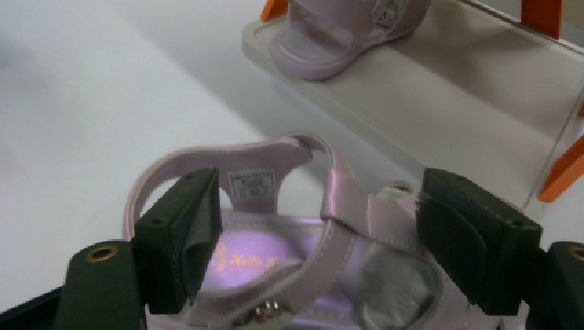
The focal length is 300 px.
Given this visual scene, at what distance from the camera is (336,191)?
0.090 m

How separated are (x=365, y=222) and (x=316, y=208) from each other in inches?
2.79

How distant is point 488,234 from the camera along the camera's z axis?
6.8 centimetres

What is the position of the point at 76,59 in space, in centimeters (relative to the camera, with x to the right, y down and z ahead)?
(-15.4, -7.5, 21.3)

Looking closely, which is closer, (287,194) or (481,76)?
(287,194)

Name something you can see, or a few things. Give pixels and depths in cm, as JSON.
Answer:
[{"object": "sandal", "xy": [276, 227], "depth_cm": 14.0}]

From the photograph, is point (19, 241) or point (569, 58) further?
point (569, 58)

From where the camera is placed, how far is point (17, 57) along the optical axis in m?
0.207

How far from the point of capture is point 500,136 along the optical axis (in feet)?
0.677

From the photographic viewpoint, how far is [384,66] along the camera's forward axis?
23.9 cm

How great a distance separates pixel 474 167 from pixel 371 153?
0.064m

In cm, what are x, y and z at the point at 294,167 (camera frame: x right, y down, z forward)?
(0.1, 0.1, 12.6)

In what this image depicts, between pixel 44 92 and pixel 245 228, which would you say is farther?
pixel 44 92

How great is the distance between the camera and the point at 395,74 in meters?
0.234

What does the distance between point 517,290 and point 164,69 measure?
23.0cm

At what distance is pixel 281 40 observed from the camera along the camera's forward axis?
8.21 inches

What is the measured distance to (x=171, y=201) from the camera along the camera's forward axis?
74 mm

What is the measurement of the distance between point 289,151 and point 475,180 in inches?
5.02
